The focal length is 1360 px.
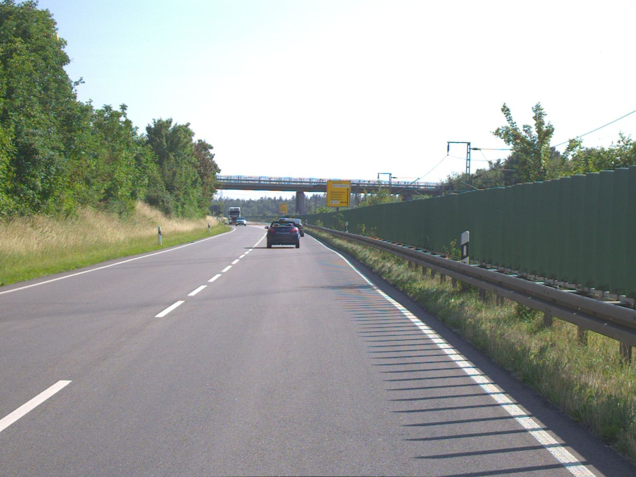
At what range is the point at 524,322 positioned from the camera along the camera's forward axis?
17.8 m

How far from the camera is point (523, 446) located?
897cm

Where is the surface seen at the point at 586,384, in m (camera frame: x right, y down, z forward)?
(2.27, 1.22, 11.54)

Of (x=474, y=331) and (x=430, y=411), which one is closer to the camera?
(x=430, y=411)

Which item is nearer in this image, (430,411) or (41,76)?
(430,411)

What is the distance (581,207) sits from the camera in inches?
610

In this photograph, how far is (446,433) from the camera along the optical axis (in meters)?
9.55

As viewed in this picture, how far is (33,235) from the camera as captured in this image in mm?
46515

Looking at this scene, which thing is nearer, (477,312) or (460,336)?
(460,336)

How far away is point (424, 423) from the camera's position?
10.00m

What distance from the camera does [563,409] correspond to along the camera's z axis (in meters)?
10.8

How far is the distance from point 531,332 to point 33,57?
39.4 metres

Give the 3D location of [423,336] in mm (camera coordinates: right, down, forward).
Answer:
(1335, 1236, 17314)

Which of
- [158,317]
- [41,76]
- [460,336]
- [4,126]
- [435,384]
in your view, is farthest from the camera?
[41,76]

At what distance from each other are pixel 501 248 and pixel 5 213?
98.6ft

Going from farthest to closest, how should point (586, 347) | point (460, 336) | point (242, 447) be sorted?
point (460, 336) → point (586, 347) → point (242, 447)

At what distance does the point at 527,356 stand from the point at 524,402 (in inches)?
111

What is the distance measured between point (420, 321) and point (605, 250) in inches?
228

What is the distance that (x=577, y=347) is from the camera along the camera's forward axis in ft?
47.7

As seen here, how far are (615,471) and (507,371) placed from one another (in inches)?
205

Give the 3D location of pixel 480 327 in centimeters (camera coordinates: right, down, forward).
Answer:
(208, 113, 1743)

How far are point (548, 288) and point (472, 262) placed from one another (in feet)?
30.9

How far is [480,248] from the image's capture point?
73.2ft
